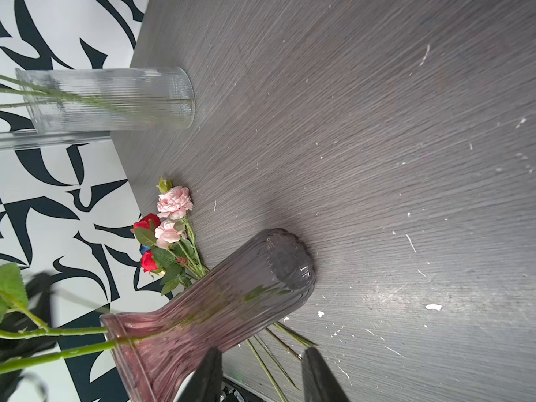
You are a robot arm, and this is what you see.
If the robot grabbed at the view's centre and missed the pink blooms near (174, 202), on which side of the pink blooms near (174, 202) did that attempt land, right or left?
right
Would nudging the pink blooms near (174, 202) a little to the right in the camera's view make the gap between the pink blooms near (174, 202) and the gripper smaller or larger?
smaller
